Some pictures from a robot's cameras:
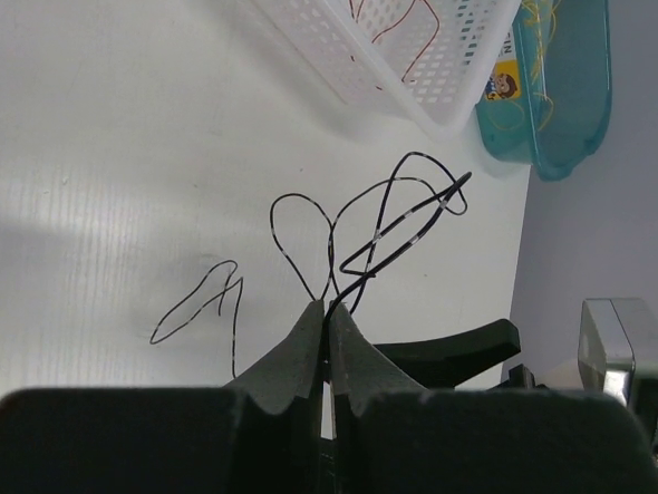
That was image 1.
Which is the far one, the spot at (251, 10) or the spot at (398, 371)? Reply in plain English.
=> The farther one is the spot at (251, 10).
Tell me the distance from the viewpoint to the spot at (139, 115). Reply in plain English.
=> It's about 298 millimeters away.
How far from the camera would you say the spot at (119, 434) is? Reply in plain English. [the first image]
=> It's about 31 millimeters away.
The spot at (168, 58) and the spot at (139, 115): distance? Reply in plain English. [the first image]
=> Close to 47 millimeters.
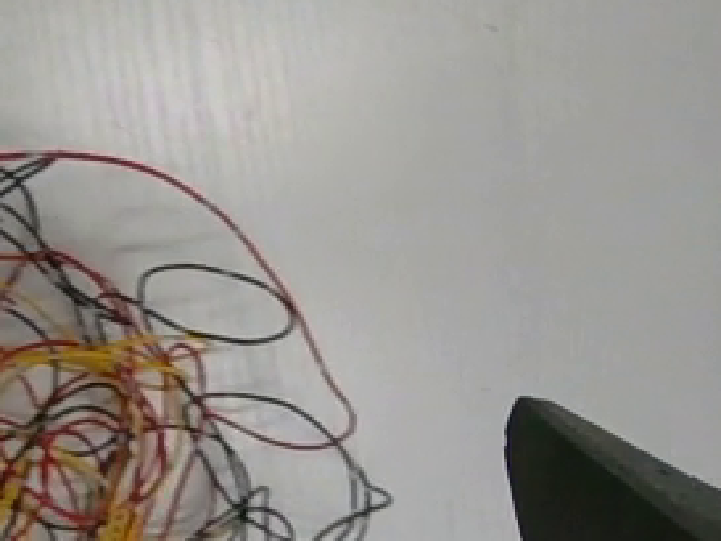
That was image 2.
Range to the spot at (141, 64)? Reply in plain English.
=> Depth: 294 millimeters.
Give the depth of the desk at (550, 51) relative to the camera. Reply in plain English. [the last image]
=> The camera is 350 millimeters from the desk at (550, 51).
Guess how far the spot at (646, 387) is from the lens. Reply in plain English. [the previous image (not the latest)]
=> It's 155 millimeters away.
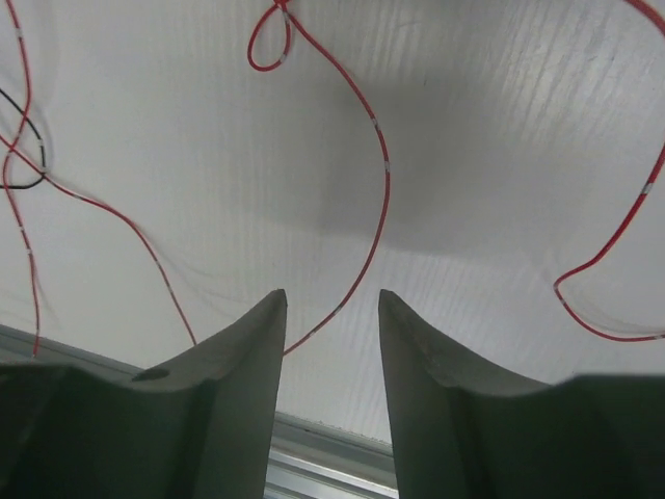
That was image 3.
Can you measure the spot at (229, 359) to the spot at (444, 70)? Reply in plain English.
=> Roughly 113 millimeters in a straight line.
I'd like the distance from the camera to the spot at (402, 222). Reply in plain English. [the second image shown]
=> 340 millimeters or so.
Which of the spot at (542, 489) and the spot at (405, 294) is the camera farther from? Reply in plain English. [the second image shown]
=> The spot at (405, 294), by depth.
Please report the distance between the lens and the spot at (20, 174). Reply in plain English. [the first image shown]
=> Maybe 257 millimeters.
